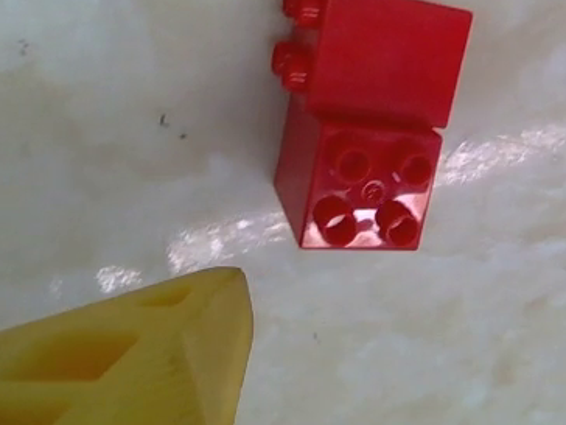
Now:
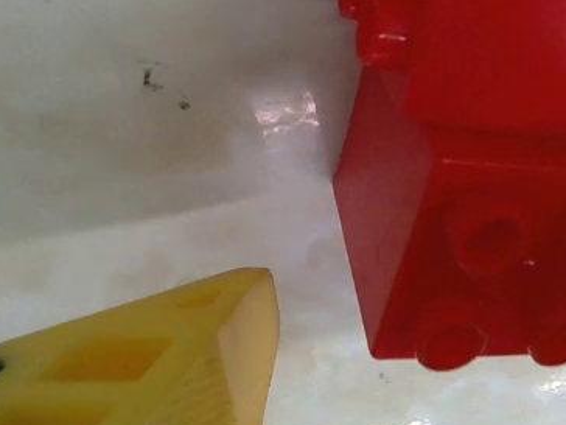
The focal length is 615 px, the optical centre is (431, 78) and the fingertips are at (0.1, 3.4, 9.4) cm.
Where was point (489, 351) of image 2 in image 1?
[361, 229]
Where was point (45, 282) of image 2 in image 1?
[93, 260]
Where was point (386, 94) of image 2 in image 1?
[298, 107]
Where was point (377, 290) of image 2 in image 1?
[298, 204]
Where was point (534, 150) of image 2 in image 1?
[374, 124]
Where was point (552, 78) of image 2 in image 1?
[381, 89]
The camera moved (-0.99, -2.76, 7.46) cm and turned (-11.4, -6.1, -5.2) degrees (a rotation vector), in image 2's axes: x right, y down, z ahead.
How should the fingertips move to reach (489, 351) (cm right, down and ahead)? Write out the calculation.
Match in image 1: (361, 229)
Lens distortion: small
With the camera's turn undone = (361, 229) rotated by (11.4, 6.1, 5.2) degrees = (420, 99)
Shift in y = 99 - 351 = -252 px
Pixels from centre = 99 - 78 = 21 px
Depth = (focal length · move down - pixels from centre · move ahead) / shift = (615 · (-2.76) - 21 · 7.46) / (-252) = (-1697.4 - 156.66) / (-252) = -1854.06 / (-252) = 7.4 cm
Right of the camera = (x - centre x) · depth / focal length = (489 - 431) · 7.4 / 615 = 0.7 cm
Down from the camera = (y - centre y) · depth / focal length = (351 - 78) · 7.4 / 615 = 3.3 cm
Offset = (right, down, depth) - fingertips = (0.7, 3.3, 7.4) - (0.1, 3.4, 9.4) = (0.6, -0.1, -2.0) cm
If I closed now, would that point be between the fingertips? yes
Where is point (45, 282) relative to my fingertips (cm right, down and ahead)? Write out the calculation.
Match in image 1: (93, 260)
Lens distortion: small
With the camera's turn undone = (93, 260) rotated by (11.4, 6.1, 5.2) degrees = (175, 101)
Shift in y = 101 - 282 = -181 px
Pixels from centre = 101 - 78 = 23 px
Depth = (focal length · move down - pixels from centre · move ahead) / shift = (615 · (-2.76) - 23 · 7.46) / (-181) = (-1697.4 - 171.58) / (-181) = -1868.98 / (-181) = 10.3 cm
Right of the camera ≈ -6.6 cm
Down from the camera ≈ 3.5 cm
Offset = (right, down, depth) - fingertips = (-6.6, 3.5, 10.3) - (0.1, 3.4, 9.4) = (-6.7, 0.1, 0.9) cm
If I closed now, would that point be between the fingertips? no
